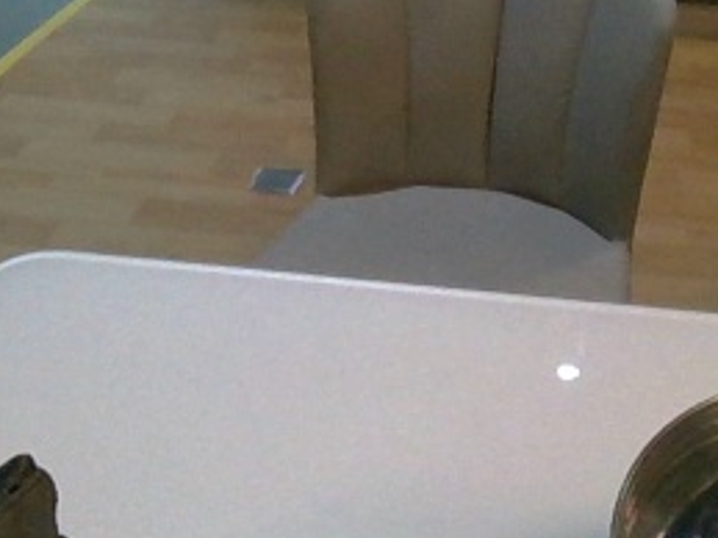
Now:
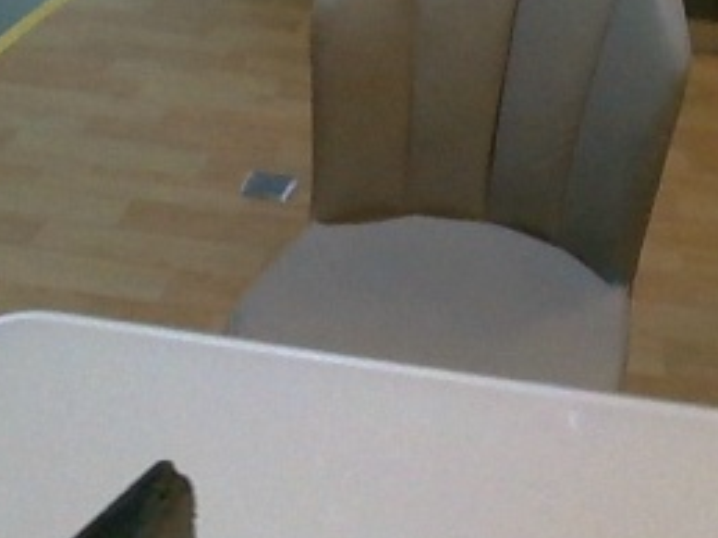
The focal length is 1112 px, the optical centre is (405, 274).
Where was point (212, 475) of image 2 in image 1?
[222, 381]
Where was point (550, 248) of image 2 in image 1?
[551, 210]
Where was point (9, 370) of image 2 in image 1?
[28, 299]
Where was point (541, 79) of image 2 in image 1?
[534, 44]
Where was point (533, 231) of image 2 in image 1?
[534, 196]
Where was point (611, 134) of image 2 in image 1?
[604, 93]
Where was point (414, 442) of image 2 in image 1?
[413, 347]
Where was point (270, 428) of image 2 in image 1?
[276, 340]
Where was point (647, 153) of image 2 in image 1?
[639, 109]
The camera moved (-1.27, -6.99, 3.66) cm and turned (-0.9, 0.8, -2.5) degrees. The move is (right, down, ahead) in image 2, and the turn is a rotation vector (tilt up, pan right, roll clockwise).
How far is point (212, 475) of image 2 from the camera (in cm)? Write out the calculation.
Match in image 1: (222, 381)
Lens distortion: small
Without the rotation = (222, 381) rotated by (0.9, -0.8, 2.5) degrees = (202, 355)
Shift in y = 355 - 475 = -120 px
Pixels from centre = 355 - 274 = 81 px
Depth = (focal length * move down - pixels from centre * move ahead) / shift = (1112 * (-6.99) - 81 * 3.66) / (-120) = (-7772.88 - 296.46) / (-120) = -8069.34 / (-120) = 67.2 cm
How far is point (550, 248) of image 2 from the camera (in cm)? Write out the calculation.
Match in image 1: (551, 210)
Lens distortion: small
Without the rotation = (551, 210) rotated by (0.9, -0.8, 2.5) degrees = (538, 199)
Shift in y = 199 - 248 = -49 px
Pixels from centre = 199 - 274 = -75 px
Depth = (focal length * move down - pixels from centre * move ahead) / shift = (1112 * (-6.99) - (-75) * 3.66) / (-49) = (-7772.88 - (-274.5)) / (-49) = -7498.38 / (-49) = 153.0 cm
